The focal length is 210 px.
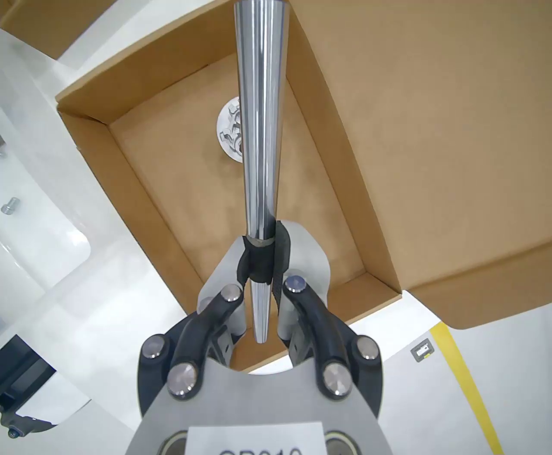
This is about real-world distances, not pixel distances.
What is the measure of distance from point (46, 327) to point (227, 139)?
1.202 feet

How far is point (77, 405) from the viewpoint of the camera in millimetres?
587

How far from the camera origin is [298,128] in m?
0.236

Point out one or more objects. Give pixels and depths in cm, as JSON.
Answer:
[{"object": "long polished metal rod", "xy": [258, 129], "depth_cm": 8.2}]

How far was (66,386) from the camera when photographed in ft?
1.849

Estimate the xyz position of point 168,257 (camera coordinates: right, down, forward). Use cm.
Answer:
(-11.4, 3.8, 23.3)

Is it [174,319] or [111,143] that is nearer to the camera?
[111,143]

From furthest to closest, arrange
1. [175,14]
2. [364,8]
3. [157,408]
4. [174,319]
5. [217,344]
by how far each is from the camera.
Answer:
[174,319]
[175,14]
[364,8]
[217,344]
[157,408]

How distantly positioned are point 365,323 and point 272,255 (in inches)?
10.15

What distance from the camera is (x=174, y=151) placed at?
0.236m

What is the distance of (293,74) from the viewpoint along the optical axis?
0.205 metres

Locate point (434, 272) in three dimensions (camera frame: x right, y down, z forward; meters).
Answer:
(0.175, 0.052, 0.210)

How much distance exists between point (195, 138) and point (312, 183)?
0.148 meters

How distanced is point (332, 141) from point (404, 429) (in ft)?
5.811

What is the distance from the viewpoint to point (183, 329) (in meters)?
0.072

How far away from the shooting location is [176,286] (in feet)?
0.741

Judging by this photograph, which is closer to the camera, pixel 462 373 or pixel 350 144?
pixel 350 144

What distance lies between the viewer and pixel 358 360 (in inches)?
2.50
